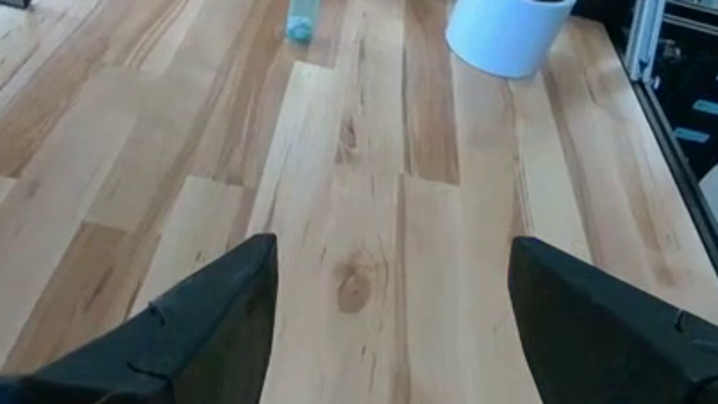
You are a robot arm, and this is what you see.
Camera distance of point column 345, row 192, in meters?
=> Maybe 0.377 m.
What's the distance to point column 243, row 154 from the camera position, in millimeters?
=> Close to 378 mm.
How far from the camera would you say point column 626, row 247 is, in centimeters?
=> Close to 40.2 cm.
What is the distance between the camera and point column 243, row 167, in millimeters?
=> 371 mm.
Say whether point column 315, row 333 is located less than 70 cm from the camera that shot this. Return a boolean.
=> True
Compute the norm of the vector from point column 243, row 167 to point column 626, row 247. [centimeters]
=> I'd say 26.6 cm.
